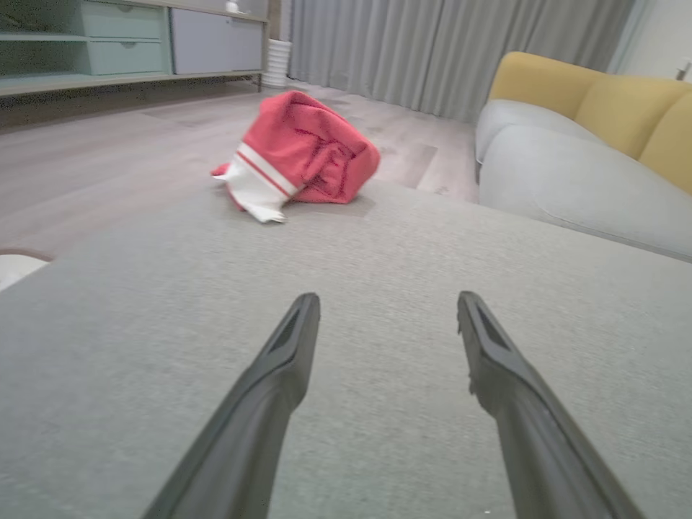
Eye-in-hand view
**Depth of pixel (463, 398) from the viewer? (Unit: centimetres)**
19.8cm.

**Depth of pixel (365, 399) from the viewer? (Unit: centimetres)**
19.6cm.

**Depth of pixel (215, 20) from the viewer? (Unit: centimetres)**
219.6cm.

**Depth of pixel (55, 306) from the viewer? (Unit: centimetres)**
24.2cm.

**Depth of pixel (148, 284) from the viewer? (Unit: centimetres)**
25.9cm.

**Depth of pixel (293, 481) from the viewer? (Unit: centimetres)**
16.5cm.

